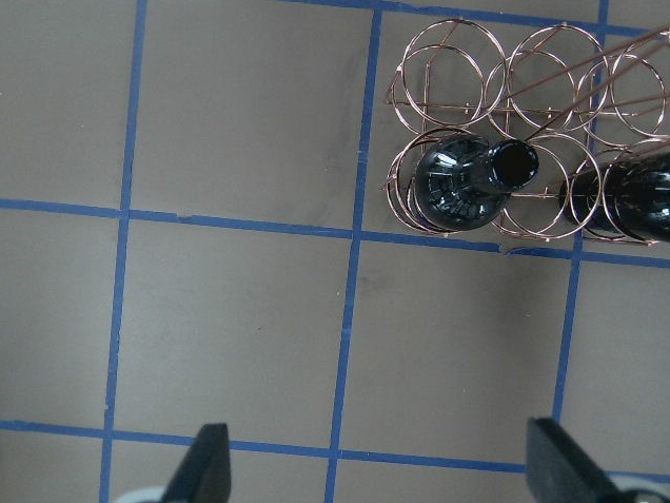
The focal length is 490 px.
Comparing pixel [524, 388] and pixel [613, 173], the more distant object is pixel [524, 388].
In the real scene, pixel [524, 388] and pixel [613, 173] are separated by 249 mm, point to point.
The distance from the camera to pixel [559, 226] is 514 mm.
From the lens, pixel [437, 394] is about 528 mm away.
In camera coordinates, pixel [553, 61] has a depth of 505 mm.
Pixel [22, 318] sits 521 mm from the camera.
